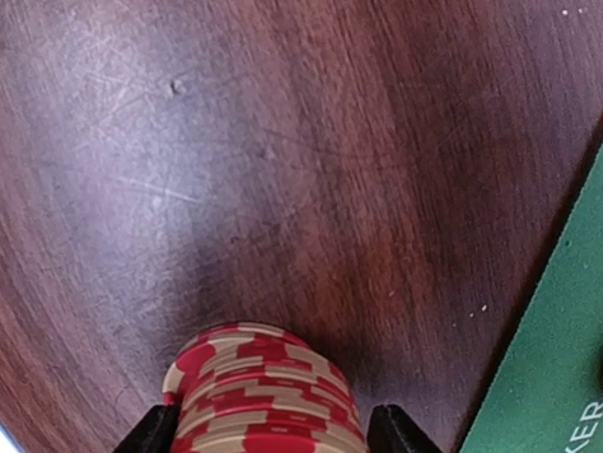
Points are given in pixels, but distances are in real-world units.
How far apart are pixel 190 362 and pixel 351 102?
0.066m

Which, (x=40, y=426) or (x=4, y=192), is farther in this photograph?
(x=40, y=426)

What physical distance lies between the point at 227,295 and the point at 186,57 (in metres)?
0.052

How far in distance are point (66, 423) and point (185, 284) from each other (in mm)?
64

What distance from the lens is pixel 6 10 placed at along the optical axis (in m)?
0.074

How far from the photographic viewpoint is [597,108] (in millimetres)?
86

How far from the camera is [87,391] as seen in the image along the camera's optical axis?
0.102 m

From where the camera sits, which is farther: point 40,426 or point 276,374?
point 40,426

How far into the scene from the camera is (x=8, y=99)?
80mm

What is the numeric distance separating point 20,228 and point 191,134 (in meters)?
0.049

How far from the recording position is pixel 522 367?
0.336 ft

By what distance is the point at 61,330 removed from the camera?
0.097 metres

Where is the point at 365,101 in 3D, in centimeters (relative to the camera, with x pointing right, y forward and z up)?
(1.3, 8.4, 2.5)

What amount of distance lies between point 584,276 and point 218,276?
0.302 ft

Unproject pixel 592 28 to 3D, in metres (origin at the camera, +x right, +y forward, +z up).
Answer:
(0.071, 0.080, 0.046)

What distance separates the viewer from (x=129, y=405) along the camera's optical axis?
104 millimetres

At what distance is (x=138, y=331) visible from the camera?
97 millimetres

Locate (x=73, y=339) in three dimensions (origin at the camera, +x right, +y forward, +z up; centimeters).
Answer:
(-5.8, 9.7, -3.0)

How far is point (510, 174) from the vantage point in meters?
0.090

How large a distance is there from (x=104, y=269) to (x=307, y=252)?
47 millimetres

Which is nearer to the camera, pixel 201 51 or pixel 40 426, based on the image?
pixel 201 51
